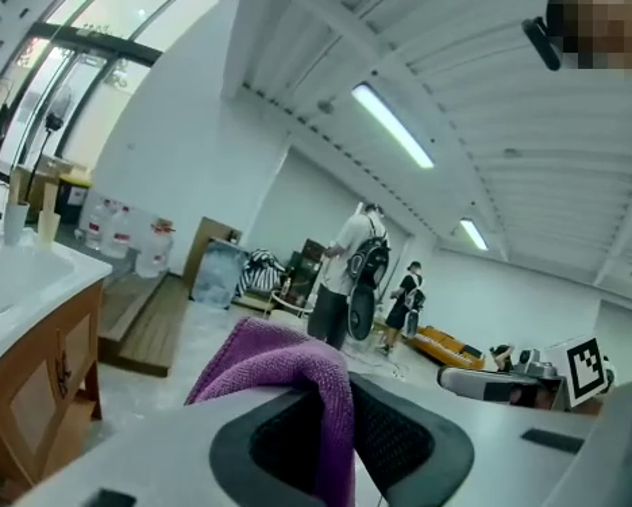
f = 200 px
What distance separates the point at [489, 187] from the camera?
222 cm
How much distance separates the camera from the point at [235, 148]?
277 cm
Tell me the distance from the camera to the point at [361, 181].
372 cm
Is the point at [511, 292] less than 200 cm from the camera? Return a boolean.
False
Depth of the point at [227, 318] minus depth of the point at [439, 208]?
-127 cm
